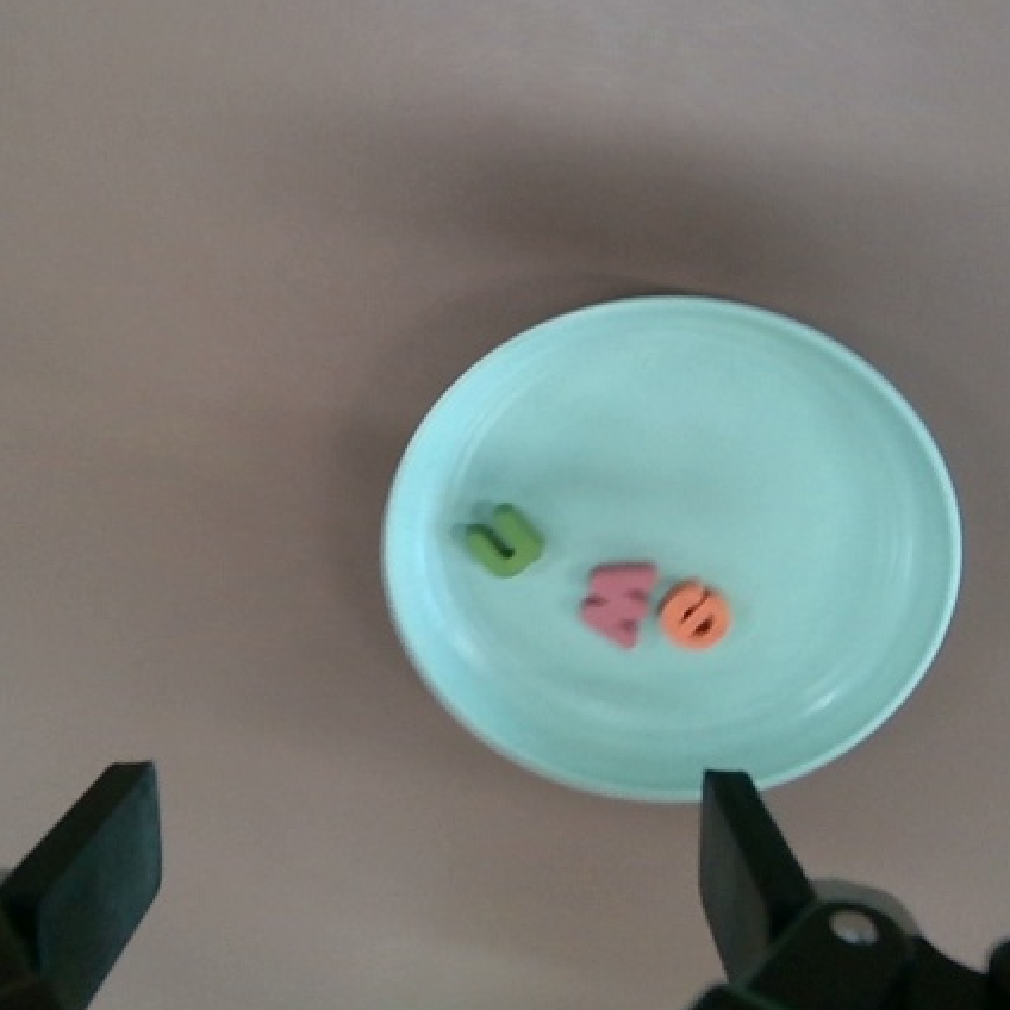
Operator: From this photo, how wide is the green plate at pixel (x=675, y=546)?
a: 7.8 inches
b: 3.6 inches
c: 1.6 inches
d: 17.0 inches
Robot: a
